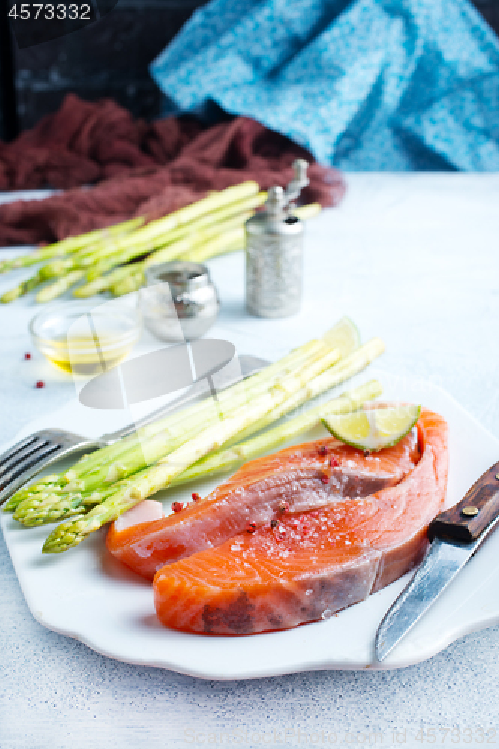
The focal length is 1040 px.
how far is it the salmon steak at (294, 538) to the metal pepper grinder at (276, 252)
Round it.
11 inches.
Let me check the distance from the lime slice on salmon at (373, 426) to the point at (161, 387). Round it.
5 inches.
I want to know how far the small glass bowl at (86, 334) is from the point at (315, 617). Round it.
11 inches.
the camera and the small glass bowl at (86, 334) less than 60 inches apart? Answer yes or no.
Yes.
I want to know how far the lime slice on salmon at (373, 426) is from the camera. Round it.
21 inches.
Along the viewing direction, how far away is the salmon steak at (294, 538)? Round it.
19 inches.
